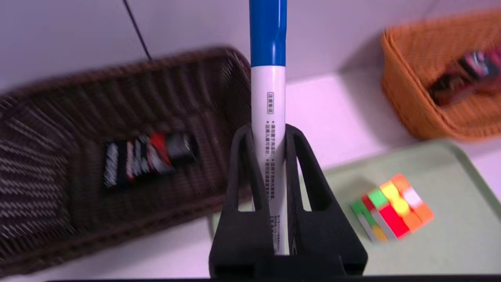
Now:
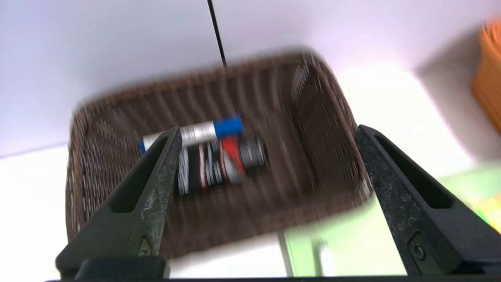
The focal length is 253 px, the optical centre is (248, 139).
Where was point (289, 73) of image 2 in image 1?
[215, 68]
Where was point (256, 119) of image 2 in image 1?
[188, 114]
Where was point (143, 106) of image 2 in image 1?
[63, 100]
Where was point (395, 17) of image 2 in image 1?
[309, 18]
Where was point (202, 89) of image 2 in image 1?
[127, 82]
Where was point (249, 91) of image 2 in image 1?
[178, 85]
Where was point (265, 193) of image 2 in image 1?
[195, 185]
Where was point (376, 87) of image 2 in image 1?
[303, 83]
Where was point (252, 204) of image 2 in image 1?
[182, 196]
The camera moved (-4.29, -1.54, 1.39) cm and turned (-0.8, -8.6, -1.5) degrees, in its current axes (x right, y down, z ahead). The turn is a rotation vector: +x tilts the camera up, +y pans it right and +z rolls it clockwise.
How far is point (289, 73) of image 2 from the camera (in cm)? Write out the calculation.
Match in image 1: (215, 68)
Lens distortion: small
With the camera's turn undone = (215, 68) rotated by (0.8, 8.6, 1.5) degrees = (255, 64)
Parallax in x = 255 - 289 = -34 px
Pixels from centre = 255 - 248 = 7 px
Depth = (focal length * move right - pixels from centre * move ahead) / parallax = (253 * (-4.29) - 7 * 1.39) / (-34) = (-1085.37 - 9.73) / (-34) = -1095.1 / (-34) = 32.2 cm
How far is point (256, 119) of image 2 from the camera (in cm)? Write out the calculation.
Match in image 1: (188, 114)
Lens distortion: small
With the camera's turn undone = (188, 114) rotated by (0.8, 8.6, 1.5) degrees = (228, 110)
Parallax in x = 228 - 256 = -28 px
Pixels from centre = 228 - 248 = -20 px
Depth = (focal length * move right - pixels from centre * move ahead) / parallax = (253 * (-4.29) - (-20) * 1.39) / (-28) = (-1085.37 - (-27.8)) / (-28) = -1057.57 / (-28) = 37.8 cm
